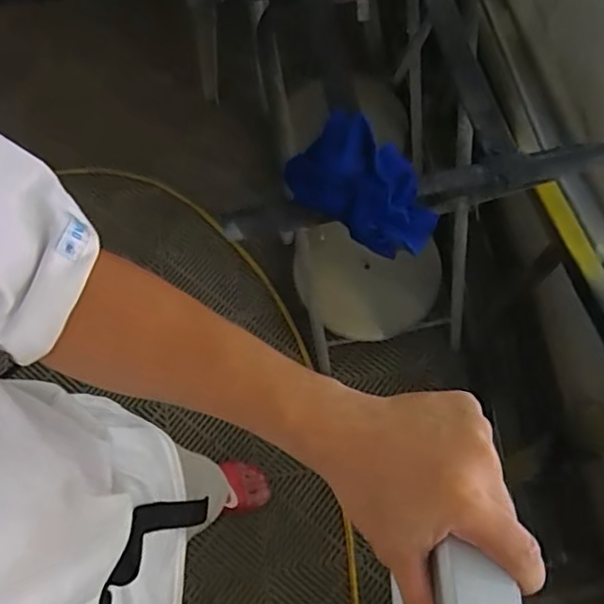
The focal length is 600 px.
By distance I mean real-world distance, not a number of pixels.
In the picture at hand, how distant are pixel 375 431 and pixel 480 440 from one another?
5.5 centimetres

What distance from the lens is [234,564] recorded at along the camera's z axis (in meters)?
1.278

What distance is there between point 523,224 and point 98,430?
1046mm

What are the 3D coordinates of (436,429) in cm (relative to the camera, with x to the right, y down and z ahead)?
(7.2, 6.8, 31.7)

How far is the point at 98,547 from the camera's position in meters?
0.377

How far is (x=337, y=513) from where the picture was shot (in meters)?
1.276

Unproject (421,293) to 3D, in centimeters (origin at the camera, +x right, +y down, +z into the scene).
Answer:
(27.6, -2.1, 137.2)

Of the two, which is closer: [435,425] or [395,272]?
[435,425]

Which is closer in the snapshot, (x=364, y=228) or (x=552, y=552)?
(x=364, y=228)

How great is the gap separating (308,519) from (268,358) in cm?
101.8

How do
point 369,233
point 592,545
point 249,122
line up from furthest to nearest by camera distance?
point 249,122, point 592,545, point 369,233

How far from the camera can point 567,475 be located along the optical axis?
1.176m

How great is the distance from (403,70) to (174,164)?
0.961m

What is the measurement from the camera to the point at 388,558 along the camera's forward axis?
31.5 cm

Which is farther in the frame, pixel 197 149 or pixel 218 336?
pixel 197 149

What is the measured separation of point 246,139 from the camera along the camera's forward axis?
1935mm

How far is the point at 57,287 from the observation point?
1.157ft

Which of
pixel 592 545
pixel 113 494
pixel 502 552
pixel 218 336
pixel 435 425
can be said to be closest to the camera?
pixel 502 552

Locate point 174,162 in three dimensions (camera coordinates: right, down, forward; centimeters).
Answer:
(-45.9, -50.3, 215.8)

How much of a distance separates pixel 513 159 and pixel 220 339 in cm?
48.5

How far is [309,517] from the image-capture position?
128.6 cm

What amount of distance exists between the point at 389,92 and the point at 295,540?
1.148 m

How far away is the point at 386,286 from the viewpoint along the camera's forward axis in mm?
1401
